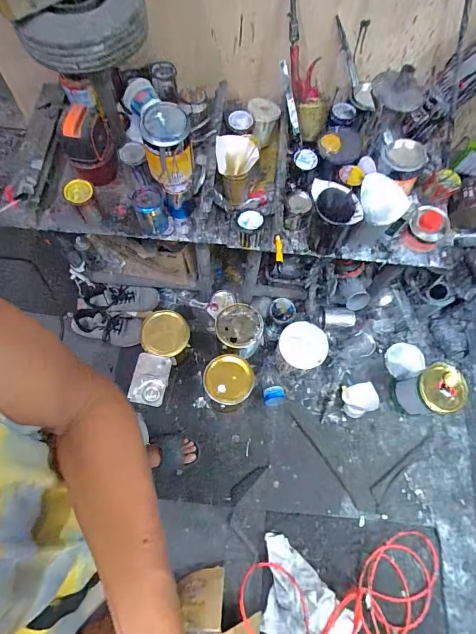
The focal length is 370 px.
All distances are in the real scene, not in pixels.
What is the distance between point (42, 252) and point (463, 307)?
58.93 inches

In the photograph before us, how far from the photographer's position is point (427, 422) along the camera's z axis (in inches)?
52.80

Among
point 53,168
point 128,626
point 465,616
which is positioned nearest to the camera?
point 128,626

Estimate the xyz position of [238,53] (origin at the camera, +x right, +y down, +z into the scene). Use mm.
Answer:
(1, -726, 1032)

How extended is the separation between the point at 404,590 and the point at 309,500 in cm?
38.7

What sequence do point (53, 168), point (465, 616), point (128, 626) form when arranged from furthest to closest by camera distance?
point (465, 616)
point (53, 168)
point (128, 626)

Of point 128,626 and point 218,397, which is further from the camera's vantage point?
point 218,397

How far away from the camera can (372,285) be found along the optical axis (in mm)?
1371

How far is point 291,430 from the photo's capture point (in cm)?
134.8

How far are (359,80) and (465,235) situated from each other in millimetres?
589

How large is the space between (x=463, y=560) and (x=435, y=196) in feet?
3.78

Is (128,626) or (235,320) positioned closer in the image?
(128,626)

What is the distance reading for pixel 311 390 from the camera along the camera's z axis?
1.38m

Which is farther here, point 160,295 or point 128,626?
point 160,295

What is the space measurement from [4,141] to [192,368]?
136.0cm

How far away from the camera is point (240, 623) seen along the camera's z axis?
1.00 m

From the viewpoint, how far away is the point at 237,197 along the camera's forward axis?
1.03 metres

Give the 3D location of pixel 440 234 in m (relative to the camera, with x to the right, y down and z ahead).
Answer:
(0.511, -0.208, 0.945)

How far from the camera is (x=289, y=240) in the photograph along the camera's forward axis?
0.99m

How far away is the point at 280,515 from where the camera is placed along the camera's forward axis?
1.23m

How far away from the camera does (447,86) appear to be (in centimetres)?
96.8

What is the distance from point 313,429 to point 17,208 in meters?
1.16

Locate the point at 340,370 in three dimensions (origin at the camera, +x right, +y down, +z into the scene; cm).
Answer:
(37.8, 19.8, 137.8)
